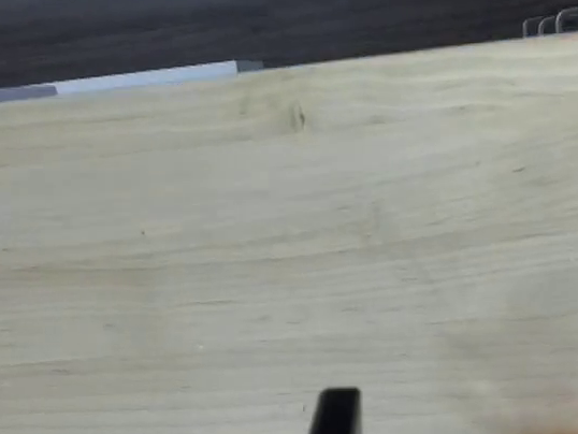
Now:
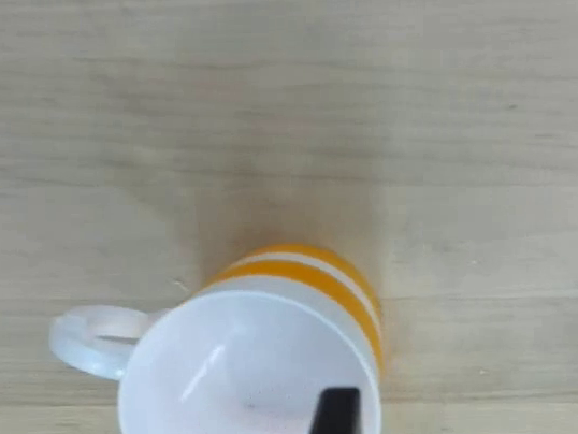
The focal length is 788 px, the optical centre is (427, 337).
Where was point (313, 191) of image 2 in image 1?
out of view
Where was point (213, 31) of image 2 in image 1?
[535, 292]
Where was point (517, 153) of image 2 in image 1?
out of view
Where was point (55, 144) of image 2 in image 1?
[408, 387]
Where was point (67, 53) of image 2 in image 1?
[419, 320]
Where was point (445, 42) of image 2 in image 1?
out of view
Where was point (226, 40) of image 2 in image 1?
[545, 297]
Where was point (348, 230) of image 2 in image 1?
out of view
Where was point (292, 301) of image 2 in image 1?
out of view
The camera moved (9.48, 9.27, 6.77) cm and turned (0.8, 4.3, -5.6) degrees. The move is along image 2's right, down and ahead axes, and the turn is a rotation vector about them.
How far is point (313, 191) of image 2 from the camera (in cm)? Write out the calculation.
Match in image 1: out of view, so can't triangulate
Depth ~ 28.5 cm
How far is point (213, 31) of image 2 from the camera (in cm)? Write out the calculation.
Match in image 1: (535, 292)
Lens distortion: small
With the camera's turn undone = (535, 292) rotated by (-0.8, -4.3, 5.6) degrees = (479, 311)
Disparity in y = 311 - 31 = 280 px
Pixels from centre = 311 - 337 = -26 px
Depth = (focal length * move down - pixels from centre * move ahead) / disparity = (788 * 9.27 - (-26) * 6.77) / 280 = (7304.76 - (-176.02)) / 280 = 7480.78 / 280 = 26.7 cm
